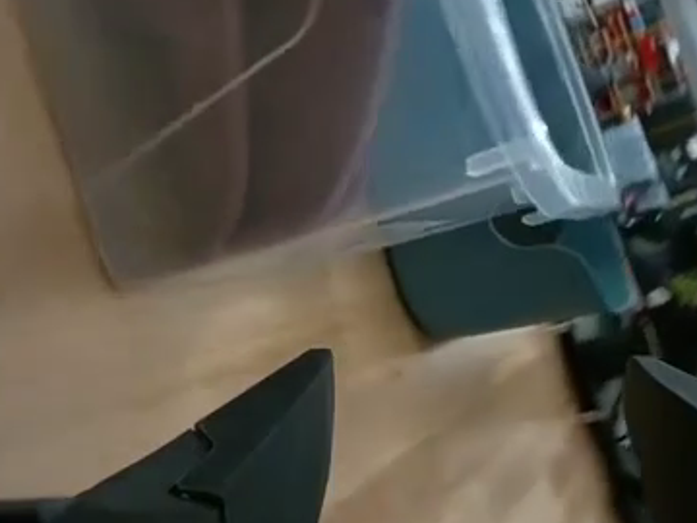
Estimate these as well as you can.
Estimate how far from the lens the surface at (630, 175) is. [inches] Format: JSON
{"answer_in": 95.4}
Along the camera's depth axis, how much farther is the surface at (428, 277) than the surface at (181, 206) in inches? Format: JSON
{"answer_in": 6.7}
Compute the norm of the vector from the surface at (483, 165) to the surface at (66, 448). [inches] Format: JSON
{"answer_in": 5.5}
